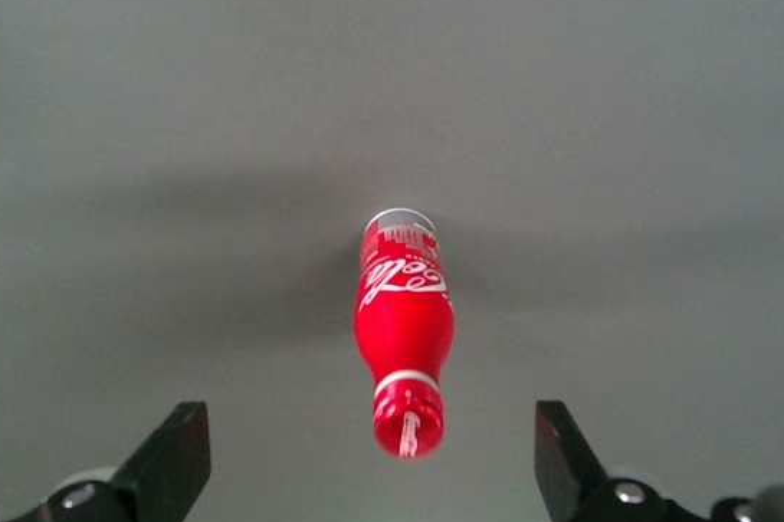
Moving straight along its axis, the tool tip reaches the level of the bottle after 3.4 inches.
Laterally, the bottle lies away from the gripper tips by 0.4 inches right.
